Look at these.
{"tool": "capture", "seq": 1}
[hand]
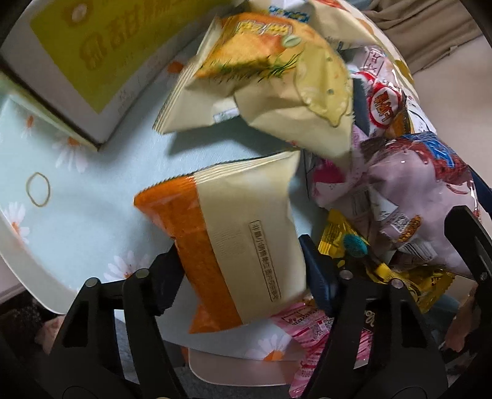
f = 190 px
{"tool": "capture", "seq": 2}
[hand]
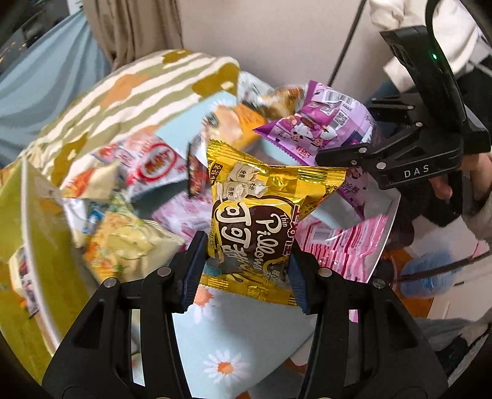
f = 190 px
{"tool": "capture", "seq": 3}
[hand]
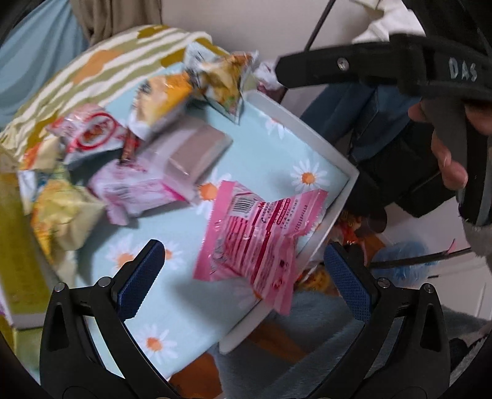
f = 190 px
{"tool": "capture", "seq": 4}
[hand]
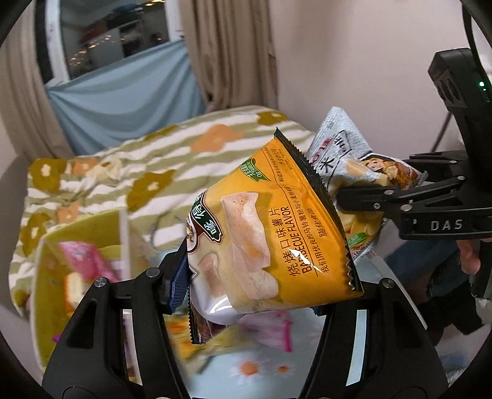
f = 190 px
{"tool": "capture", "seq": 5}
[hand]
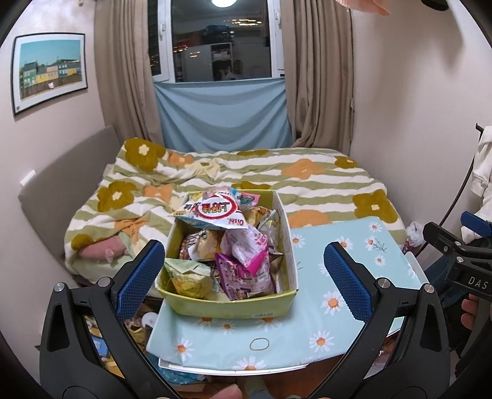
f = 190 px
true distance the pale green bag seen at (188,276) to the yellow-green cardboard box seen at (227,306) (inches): 3.3
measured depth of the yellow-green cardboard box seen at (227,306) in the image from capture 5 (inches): 10.7
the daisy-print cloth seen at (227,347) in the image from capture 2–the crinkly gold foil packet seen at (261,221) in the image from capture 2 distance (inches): 7.2
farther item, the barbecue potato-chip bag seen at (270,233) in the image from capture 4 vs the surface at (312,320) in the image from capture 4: surface at (312,320) in the image from capture 4
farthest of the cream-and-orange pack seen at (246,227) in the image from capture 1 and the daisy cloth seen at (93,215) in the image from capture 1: daisy cloth
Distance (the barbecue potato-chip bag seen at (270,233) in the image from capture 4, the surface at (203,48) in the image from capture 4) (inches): 49.8
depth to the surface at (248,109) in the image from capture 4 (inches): 48.0
